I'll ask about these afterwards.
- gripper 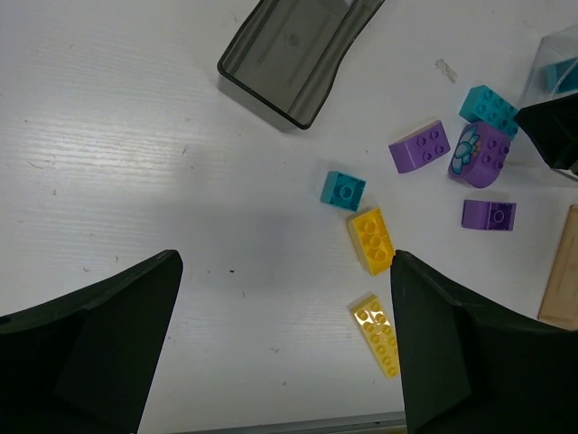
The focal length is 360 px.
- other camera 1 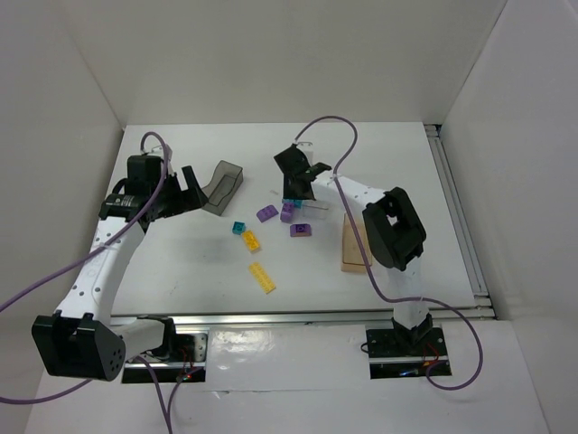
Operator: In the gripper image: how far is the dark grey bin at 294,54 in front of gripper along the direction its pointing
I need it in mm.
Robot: 237
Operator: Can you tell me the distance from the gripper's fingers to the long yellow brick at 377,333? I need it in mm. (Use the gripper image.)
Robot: 270
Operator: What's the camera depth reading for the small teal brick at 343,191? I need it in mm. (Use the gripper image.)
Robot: 340
